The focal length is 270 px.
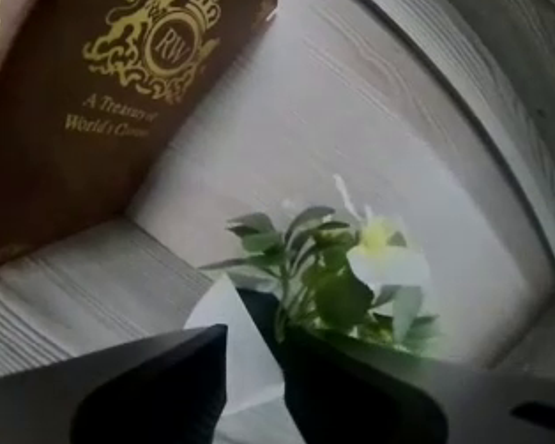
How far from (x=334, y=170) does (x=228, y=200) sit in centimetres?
9.5

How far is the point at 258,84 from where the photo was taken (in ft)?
0.637

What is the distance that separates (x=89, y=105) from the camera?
0.090 metres

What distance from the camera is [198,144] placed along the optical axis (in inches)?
8.14

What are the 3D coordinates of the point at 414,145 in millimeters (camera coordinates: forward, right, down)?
(221, 123, -66)

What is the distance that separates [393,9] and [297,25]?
80mm

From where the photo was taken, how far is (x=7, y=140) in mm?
64

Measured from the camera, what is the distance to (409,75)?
0.198m

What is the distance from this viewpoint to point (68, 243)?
0.149 metres

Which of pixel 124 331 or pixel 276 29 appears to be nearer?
pixel 124 331

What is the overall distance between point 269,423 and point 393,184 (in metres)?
0.214

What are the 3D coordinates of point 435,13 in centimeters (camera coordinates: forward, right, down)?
(16.7, 13.5, -16.8)

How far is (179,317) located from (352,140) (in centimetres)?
19.6

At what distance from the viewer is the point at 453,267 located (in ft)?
0.892

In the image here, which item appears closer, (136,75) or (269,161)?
(136,75)

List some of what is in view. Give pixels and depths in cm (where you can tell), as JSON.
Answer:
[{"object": "brown book", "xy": [112, 30], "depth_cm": 7.1}, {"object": "pot", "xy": [237, 359]}]

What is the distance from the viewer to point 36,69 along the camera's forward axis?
0.185 feet

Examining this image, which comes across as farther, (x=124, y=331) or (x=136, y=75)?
(x=124, y=331)
